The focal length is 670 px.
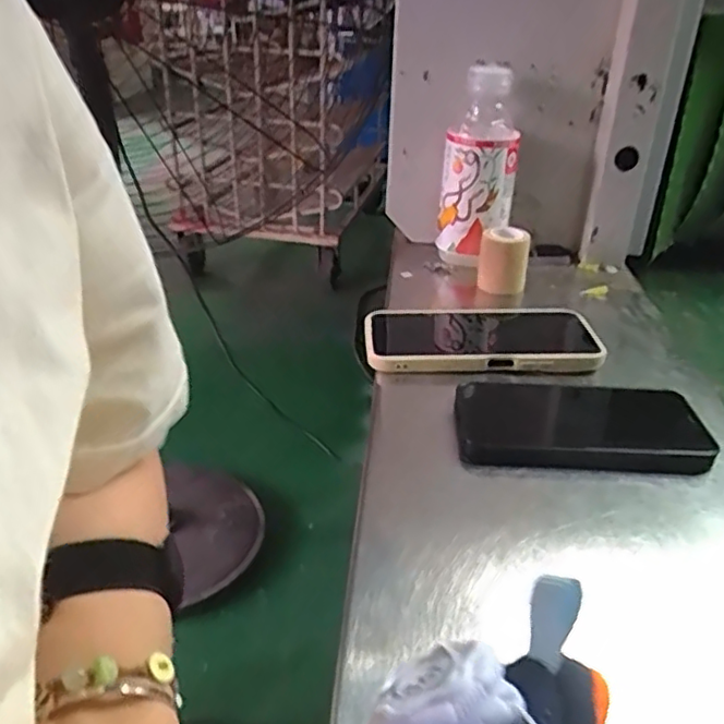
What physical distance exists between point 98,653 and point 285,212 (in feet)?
6.620

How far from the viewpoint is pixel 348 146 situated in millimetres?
2676

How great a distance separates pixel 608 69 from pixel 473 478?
0.406 meters

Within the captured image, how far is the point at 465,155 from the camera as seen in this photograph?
59.8 centimetres

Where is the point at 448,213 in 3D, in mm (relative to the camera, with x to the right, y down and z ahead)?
(83, -142, 639)

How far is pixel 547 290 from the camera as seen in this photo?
24.59 inches

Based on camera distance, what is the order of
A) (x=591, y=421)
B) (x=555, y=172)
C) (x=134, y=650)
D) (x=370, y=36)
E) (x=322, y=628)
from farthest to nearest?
(x=370, y=36), (x=322, y=628), (x=555, y=172), (x=591, y=421), (x=134, y=650)

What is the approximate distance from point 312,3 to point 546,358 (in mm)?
1642

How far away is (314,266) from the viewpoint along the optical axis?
87.08 inches

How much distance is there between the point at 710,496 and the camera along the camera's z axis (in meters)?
0.374

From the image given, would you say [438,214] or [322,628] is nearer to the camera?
[438,214]

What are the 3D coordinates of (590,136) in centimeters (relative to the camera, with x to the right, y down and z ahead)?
(21.1, -20.8, 61.9)

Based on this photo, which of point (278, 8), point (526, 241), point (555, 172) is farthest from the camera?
point (278, 8)

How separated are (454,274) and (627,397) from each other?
24.1cm

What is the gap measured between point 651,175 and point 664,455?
32.9 centimetres

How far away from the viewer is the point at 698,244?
73.7cm

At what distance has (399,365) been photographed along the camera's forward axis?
0.473 m

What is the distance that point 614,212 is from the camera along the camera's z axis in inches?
26.73

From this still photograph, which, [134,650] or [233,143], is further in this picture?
[233,143]

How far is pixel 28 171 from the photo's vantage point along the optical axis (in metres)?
0.175

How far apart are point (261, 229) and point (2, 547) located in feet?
6.836

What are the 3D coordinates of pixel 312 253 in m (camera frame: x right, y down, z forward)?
(-0.163, -0.357, 2.211)

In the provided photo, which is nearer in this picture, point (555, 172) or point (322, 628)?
point (555, 172)
